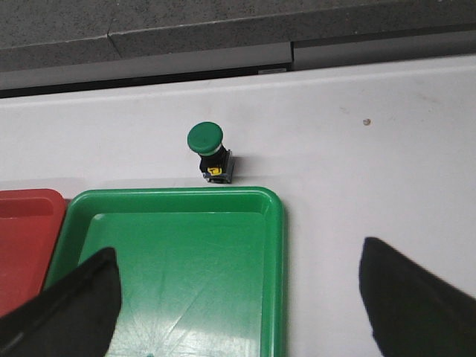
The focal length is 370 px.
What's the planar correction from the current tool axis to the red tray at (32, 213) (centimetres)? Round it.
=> left by 26cm, down by 14cm
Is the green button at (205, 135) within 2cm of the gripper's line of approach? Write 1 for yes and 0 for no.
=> 0
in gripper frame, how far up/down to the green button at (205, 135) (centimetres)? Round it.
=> down by 3cm
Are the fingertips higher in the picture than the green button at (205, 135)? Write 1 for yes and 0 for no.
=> 0
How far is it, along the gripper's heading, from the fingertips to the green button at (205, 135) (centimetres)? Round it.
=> 27cm
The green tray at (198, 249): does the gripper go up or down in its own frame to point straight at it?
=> down
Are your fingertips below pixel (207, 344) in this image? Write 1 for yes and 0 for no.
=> 0
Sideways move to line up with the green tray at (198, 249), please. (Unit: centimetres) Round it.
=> left by 4cm
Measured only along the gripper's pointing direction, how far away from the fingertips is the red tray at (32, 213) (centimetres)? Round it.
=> 31cm
